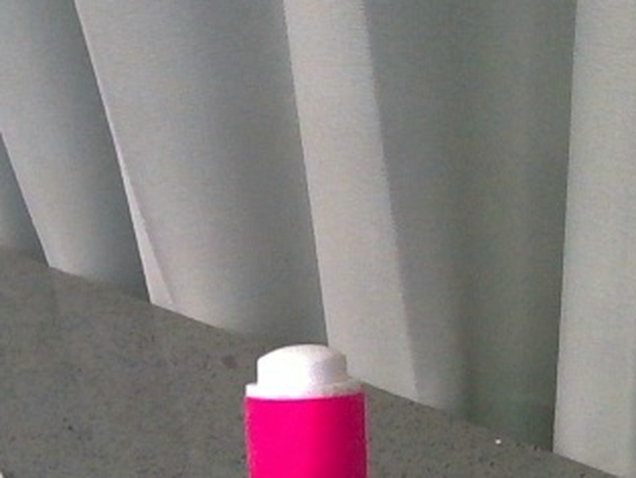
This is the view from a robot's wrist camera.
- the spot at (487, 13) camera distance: 388 mm
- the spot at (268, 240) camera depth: 519 mm
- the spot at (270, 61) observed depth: 458 mm
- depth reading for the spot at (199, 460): 414 mm
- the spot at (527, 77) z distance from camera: 393 mm
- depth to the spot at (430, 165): 404 mm
